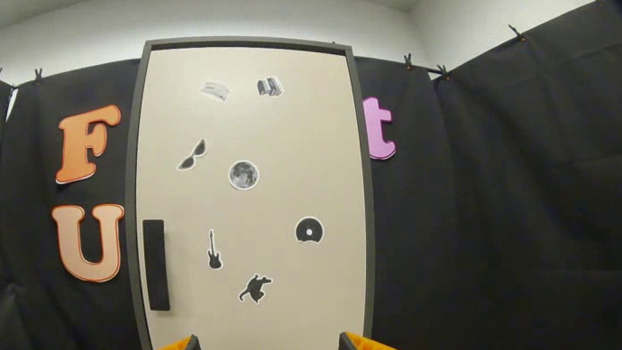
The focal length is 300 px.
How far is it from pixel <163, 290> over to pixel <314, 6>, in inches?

It's about 67.5 inches.

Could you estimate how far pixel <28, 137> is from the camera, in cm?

Around 71.1 centimetres.

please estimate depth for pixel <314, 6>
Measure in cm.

It's 143.1 centimetres away.

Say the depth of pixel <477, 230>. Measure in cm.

Around 98.7 centimetres.

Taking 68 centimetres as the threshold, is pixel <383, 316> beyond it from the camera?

Yep

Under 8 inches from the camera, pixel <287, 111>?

Nope

